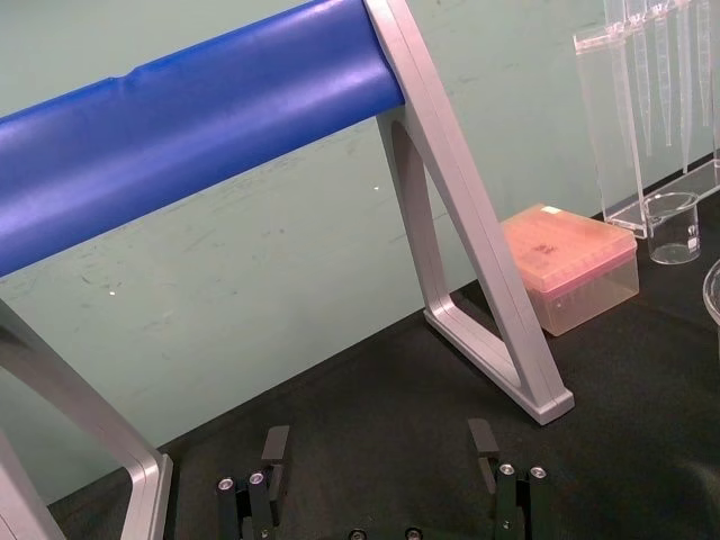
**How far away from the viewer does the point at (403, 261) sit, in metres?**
~0.668m

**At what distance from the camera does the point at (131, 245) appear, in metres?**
~0.556m

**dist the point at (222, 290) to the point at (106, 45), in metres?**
~0.314m

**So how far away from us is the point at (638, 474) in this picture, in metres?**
~0.206m

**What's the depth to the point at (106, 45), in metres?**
~0.485m

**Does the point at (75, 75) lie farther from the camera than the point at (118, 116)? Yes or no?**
yes

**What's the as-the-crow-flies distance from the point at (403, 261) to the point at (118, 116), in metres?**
~0.499m

